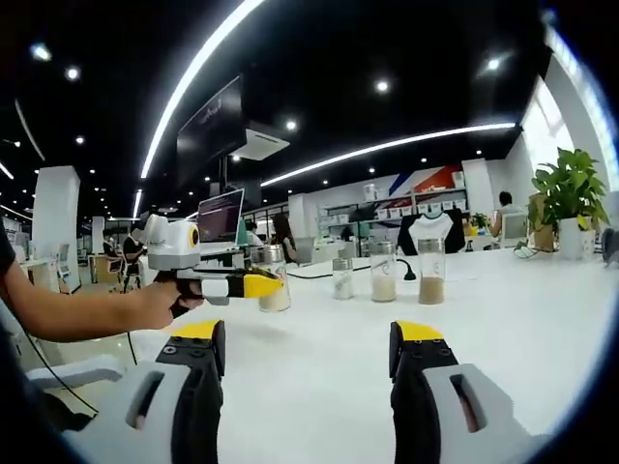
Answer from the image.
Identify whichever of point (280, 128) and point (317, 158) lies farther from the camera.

Point (317, 158)

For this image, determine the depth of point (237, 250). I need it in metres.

0.73 m

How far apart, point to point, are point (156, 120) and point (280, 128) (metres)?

2.17 m

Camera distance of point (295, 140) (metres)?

3.73 m

